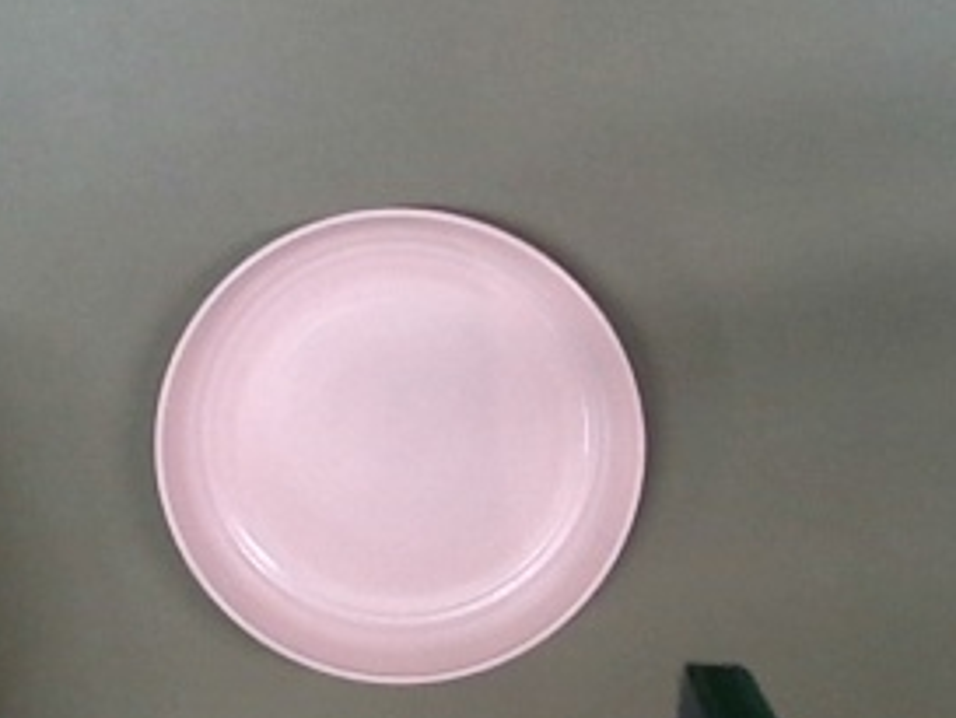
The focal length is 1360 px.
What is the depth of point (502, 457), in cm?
56.7
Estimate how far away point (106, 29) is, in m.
0.554
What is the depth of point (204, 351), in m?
0.557
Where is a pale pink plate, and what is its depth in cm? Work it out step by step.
Position in the image: (400, 443)
Endpoints: (155, 446), (646, 446)
Size in the image = 646 - 155 = 491 px
Real size ~ 20.0 cm
Depth = focal length * real size / size in the image = 1360 * 20.0 / 491 = 55.4 cm
